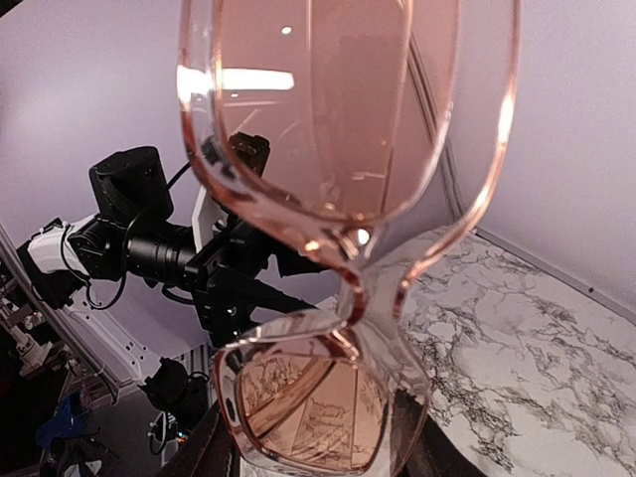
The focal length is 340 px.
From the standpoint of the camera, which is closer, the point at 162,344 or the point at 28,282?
the point at 28,282

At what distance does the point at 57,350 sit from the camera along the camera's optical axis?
1044 mm

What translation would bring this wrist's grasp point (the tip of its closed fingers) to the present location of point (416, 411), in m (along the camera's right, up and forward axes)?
(0.022, 0.014, -0.029)

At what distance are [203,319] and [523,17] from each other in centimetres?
59.6

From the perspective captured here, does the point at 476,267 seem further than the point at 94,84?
Yes

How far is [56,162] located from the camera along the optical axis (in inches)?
22.56

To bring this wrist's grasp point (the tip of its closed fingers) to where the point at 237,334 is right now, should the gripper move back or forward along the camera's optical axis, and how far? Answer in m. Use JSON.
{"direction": "forward", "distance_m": 0.146}

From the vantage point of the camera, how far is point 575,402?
339 mm

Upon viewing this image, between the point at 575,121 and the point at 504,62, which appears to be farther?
the point at 504,62

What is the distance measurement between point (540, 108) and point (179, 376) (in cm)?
79.2

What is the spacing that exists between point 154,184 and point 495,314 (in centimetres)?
57.4

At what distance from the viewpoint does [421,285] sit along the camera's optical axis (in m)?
0.700

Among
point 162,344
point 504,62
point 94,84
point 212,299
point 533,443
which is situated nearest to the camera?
point 212,299

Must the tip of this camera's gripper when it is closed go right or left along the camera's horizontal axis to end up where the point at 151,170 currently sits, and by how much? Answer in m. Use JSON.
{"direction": "left", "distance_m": 0.132}

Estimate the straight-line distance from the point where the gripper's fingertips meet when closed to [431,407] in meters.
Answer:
0.452

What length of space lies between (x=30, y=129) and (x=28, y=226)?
0.708 ft

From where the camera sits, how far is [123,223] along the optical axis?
274 millimetres

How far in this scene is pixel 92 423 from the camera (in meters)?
0.656

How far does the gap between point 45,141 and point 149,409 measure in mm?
628

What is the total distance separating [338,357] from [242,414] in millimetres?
26

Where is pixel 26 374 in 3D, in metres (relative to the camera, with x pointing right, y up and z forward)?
(-1.143, -0.557, 0.973)

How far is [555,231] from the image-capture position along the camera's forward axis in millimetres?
547

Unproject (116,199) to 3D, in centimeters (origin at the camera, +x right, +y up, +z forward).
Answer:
(-16.0, 3.0, 25.3)

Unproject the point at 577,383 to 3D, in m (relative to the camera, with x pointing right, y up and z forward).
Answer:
(0.389, -0.213, 0.360)

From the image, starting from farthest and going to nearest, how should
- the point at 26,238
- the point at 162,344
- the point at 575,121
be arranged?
1. the point at 162,344
2. the point at 26,238
3. the point at 575,121

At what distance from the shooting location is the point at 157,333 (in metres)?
0.784

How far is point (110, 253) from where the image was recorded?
11.72 inches
